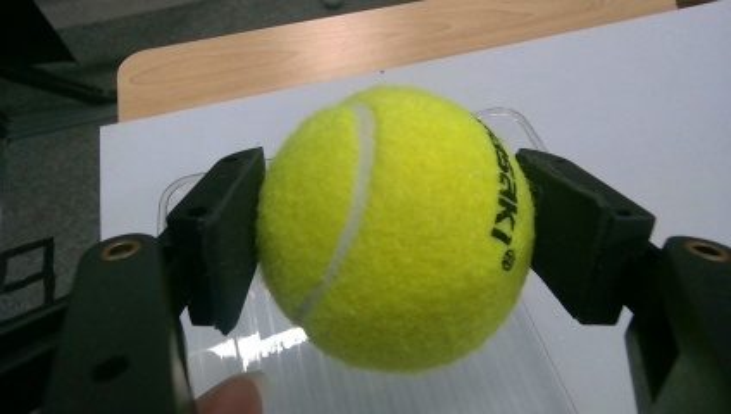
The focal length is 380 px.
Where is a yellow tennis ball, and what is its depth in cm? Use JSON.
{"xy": [393, 226], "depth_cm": 5.8}
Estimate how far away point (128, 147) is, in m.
0.25
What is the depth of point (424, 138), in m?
0.06
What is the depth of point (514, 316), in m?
0.20
